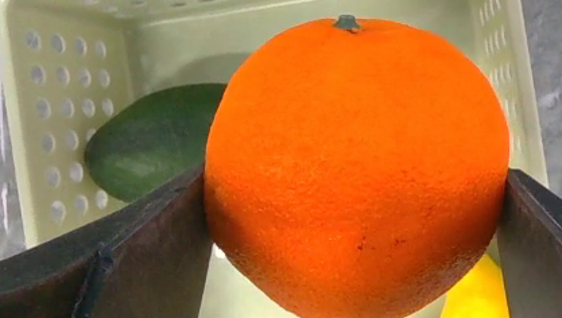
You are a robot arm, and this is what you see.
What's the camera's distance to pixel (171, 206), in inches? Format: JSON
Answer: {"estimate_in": 4.7}
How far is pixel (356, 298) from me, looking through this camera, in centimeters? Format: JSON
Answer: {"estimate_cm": 12.5}
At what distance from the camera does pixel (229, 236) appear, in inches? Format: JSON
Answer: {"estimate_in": 5.2}
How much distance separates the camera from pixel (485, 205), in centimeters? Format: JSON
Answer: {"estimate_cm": 12.2}
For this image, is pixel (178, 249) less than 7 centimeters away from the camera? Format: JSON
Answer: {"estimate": false}
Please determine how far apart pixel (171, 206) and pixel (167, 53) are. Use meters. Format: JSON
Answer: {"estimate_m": 0.220}
